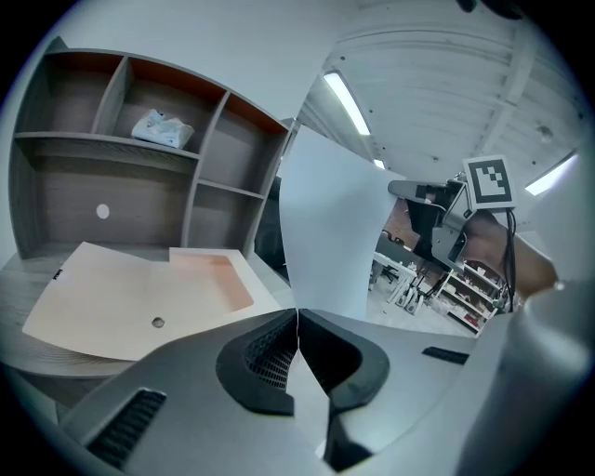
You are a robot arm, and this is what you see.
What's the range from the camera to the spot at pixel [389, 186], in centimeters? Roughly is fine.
21 centimeters.

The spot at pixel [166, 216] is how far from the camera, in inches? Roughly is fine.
16 inches.

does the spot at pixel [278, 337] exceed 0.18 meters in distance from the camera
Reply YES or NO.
NO.

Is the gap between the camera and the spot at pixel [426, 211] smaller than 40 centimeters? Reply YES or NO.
YES.

